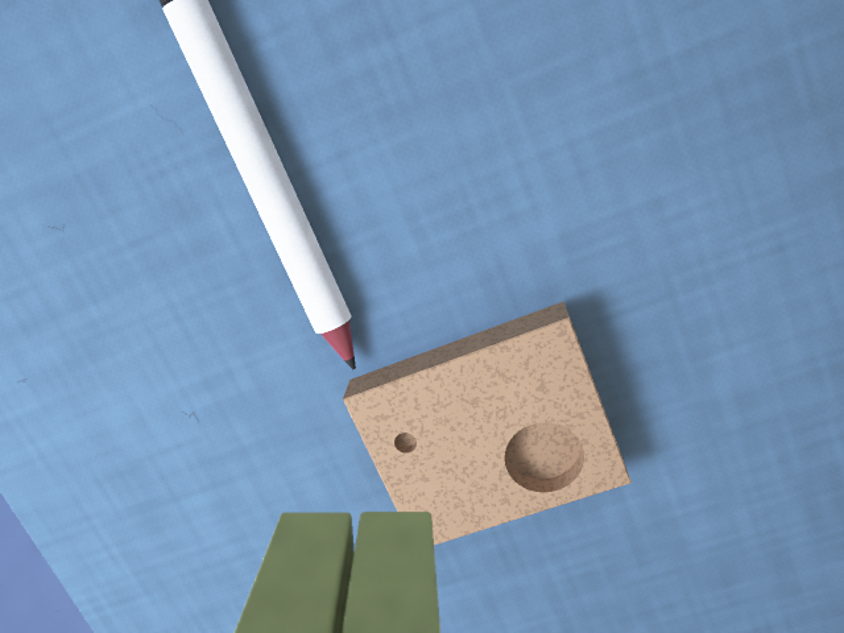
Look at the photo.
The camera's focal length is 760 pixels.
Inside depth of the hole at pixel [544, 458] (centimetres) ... 0.8
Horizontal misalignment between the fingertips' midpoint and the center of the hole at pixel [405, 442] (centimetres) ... 6.6
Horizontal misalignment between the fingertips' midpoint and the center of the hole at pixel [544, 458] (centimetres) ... 7.9
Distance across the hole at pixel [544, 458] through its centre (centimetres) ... 2.6
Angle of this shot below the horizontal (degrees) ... 70
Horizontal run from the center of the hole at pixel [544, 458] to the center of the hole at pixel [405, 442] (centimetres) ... 4.6
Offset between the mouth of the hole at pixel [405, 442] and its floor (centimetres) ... 0.4
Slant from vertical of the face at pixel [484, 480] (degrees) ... 90
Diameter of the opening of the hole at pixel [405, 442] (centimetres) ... 0.8
